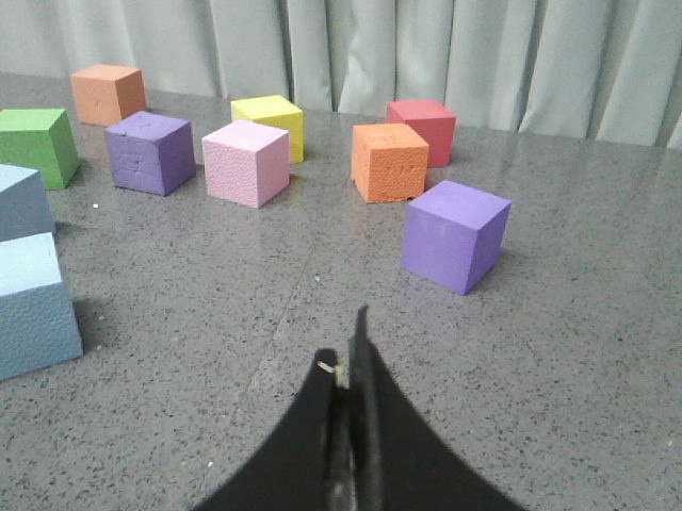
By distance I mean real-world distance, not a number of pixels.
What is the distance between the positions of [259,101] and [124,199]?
188 mm

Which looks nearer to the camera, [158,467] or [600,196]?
[158,467]

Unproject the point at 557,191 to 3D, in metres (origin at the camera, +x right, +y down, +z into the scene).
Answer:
(0.239, -0.057, 0.574)

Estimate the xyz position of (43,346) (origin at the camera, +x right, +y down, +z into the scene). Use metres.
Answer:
(-0.179, 0.063, 0.322)

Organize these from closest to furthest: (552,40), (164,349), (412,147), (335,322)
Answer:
(164,349)
(335,322)
(412,147)
(552,40)

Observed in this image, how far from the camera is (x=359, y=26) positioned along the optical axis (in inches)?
27.60

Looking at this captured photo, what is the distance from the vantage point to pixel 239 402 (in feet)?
1.024

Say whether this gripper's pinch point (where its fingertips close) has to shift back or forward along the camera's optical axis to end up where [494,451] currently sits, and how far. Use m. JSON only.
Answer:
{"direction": "forward", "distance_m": 0.175}

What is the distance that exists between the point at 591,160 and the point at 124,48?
2.227ft

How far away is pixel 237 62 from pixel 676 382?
650 millimetres

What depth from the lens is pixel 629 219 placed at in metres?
0.526

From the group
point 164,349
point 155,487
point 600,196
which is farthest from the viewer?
point 600,196

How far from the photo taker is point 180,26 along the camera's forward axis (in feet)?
2.475

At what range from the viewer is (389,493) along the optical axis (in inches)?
2.52

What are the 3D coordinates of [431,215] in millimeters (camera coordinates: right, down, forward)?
(71, -21, 396)

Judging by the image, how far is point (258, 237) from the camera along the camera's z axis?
0.466 meters

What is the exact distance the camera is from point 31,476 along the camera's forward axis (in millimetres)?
268

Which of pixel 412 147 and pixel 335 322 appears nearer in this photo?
pixel 335 322

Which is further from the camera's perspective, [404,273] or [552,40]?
[552,40]

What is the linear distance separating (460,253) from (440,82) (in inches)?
15.68

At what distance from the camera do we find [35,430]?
0.292 metres

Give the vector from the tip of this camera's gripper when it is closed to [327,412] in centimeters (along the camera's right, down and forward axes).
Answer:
(-0.5, -0.4, -2.9)

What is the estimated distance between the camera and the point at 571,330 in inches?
14.94

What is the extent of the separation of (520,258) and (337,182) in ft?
0.684

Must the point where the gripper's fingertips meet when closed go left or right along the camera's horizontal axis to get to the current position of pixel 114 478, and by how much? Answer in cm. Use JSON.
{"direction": "left", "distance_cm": 11.6}

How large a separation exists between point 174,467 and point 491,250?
278 mm

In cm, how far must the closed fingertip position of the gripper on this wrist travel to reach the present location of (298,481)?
5.0
